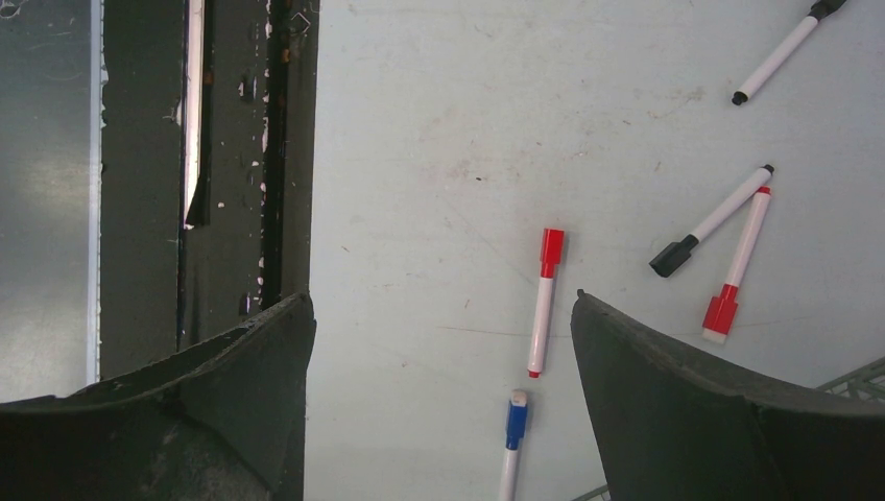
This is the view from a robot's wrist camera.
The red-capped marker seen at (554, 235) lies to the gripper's right.
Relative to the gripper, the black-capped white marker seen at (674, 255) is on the right.
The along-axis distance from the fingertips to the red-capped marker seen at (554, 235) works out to 11.9 centimetres.
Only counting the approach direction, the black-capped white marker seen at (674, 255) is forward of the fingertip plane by 10.9 centimetres.
